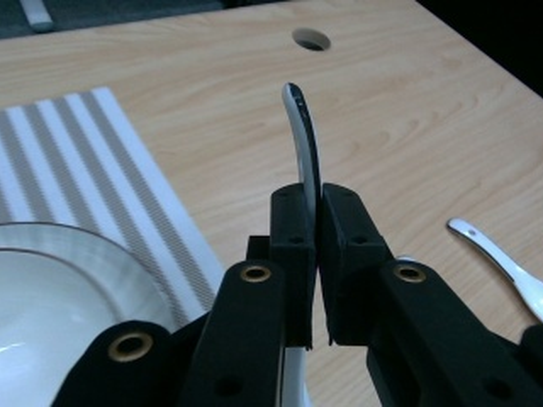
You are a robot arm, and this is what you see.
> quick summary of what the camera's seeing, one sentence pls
A black two-finger gripper is holding a slim white item upright over a light wood table, with white dishware, a striped mat and a white spoon around it.
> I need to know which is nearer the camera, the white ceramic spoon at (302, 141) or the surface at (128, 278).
The white ceramic spoon at (302, 141)
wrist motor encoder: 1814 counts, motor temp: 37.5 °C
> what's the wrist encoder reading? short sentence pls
The wrist motor encoder reads 1814 counts.
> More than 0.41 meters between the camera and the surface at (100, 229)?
No
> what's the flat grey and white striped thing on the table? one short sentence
It looks like a placemat.
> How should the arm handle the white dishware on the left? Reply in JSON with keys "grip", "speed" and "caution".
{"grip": "light, at the rim", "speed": "slow", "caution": "may be breakable, so keep it level and avoid knocking it"}
